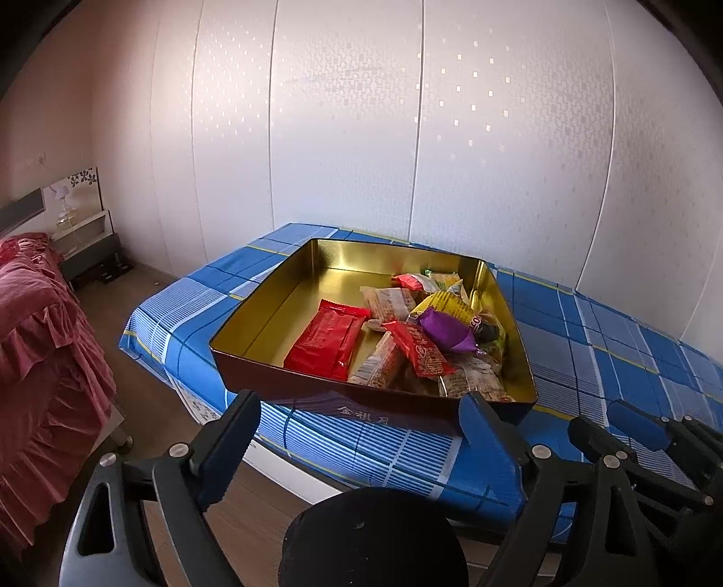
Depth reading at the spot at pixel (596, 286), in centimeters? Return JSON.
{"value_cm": 42.4}

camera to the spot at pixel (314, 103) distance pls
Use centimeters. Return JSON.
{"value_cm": 49.3}

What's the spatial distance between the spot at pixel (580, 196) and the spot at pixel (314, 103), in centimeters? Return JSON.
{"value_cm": 59.7}

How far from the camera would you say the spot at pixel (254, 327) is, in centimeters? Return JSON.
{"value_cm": 28.5}

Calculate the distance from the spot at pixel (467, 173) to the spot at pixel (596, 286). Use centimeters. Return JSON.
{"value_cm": 36.0}

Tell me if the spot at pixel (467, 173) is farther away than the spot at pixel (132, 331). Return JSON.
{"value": true}

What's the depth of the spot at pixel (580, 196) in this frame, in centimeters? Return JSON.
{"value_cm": 36.3}

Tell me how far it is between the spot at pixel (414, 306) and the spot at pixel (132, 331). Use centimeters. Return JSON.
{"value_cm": 42.6}

